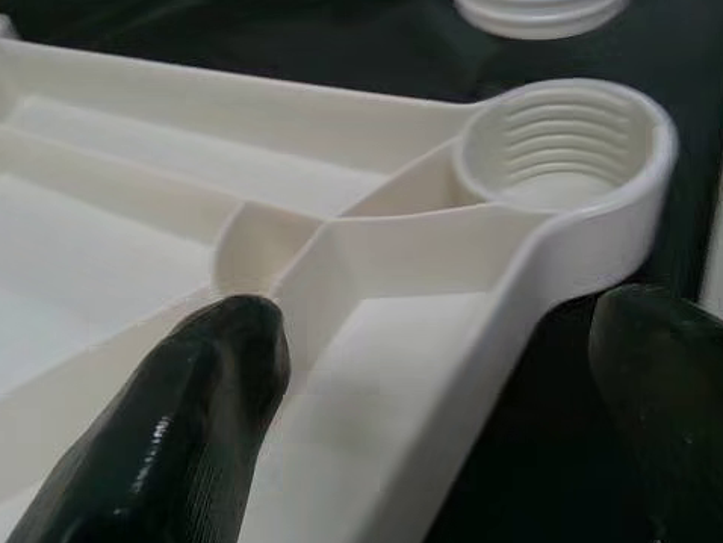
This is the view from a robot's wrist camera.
1. Which is at a greater distance from the camera, point column 620, row 295 or point column 362, row 322?
Point column 362, row 322.
2. Which is at a greater distance from the camera, point column 14, row 185 or point column 448, row 242?
Point column 14, row 185.
3. Which is at a greater distance from the camera, point column 383, row 218 or point column 685, row 522?
Point column 383, row 218.
4. Compute the norm of the vector from point column 620, row 295 to point column 685, row 522. Answer in cm.
~3.6 centimeters.
5. How far off is point column 224, row 398 from whoever took this picture? Answer in cm.
~7.4 centimeters.
